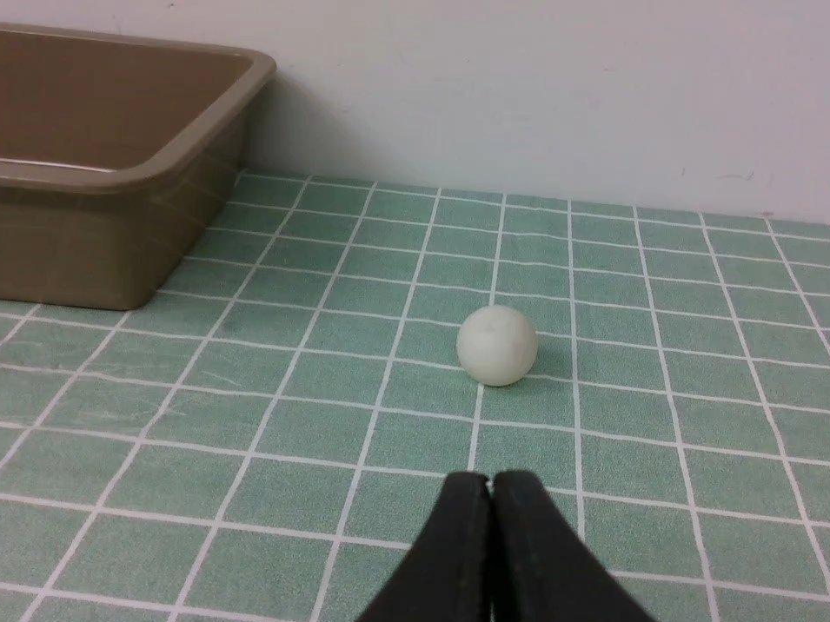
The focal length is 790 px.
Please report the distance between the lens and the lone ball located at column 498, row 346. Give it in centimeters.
38.0 centimeters
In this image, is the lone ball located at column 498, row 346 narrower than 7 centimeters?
Yes
